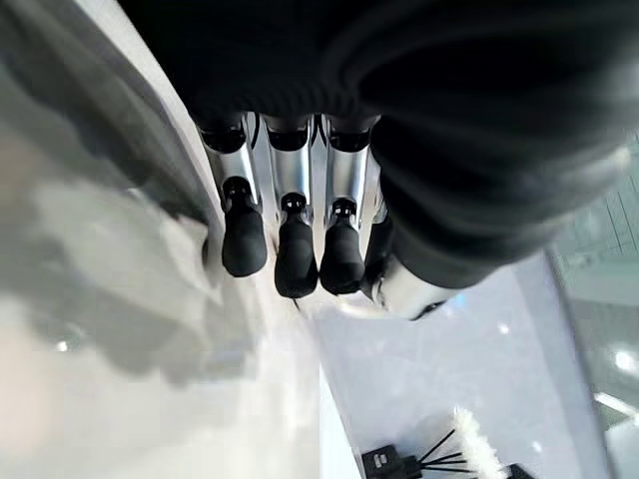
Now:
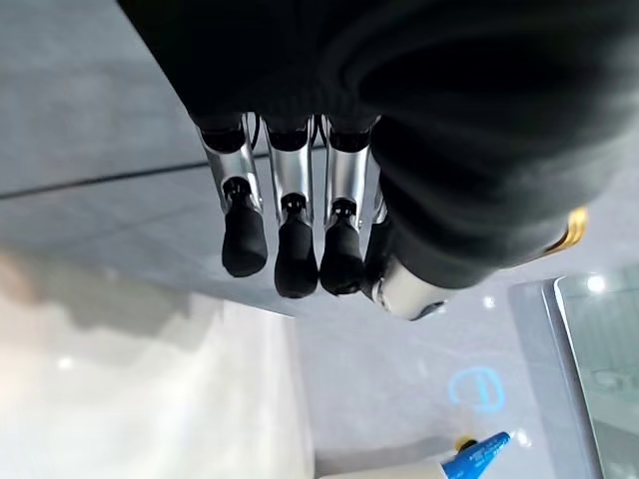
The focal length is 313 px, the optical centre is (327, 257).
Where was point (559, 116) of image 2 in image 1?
on the gripper
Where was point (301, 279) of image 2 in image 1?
on the gripper
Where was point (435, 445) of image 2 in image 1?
hidden
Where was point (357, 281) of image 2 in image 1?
on the gripper
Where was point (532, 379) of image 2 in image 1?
hidden
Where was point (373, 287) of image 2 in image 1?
on the gripper
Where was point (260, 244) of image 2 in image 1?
on the gripper
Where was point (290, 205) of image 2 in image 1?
on the gripper
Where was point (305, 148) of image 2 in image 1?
on the gripper
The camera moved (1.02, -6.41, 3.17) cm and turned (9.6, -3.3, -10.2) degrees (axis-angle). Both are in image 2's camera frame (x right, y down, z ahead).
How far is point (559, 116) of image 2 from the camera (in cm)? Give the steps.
Same point in image 1: it moves with the camera, so can't triangulate
Estimated depth ≈ 3.8 cm
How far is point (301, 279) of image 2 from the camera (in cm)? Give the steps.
Same point in image 1: it moves with the camera, so can't triangulate
Estimated depth ≈ 12.8 cm
